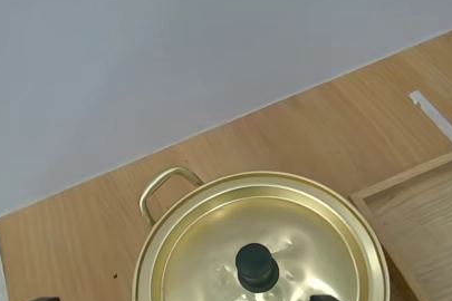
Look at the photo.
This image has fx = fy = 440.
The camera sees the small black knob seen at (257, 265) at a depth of 10 in.
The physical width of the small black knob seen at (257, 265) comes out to 1 in.
